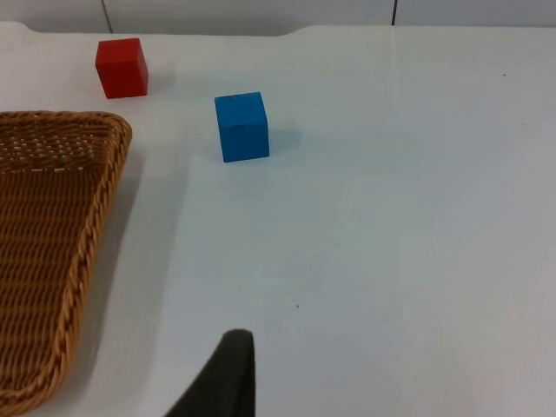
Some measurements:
* **the blue cube near column 241, row 126 range from camera:** 20.7 in
* **nearest pick (the red cube near column 120, row 67, the point at column 547, row 377):** the point at column 547, row 377
* **distant one of the point at column 264, row 210, the point at column 17, row 304:** the point at column 264, row 210
* **camera-to-point at column 407, row 326 distance:** 17.0 in
* **measured depth of the point at column 498, row 17:** 28.4 in
* **the point at column 207, row 98 depth:** 25.2 in
* **depth of the point at column 511, row 400:** 15.4 in
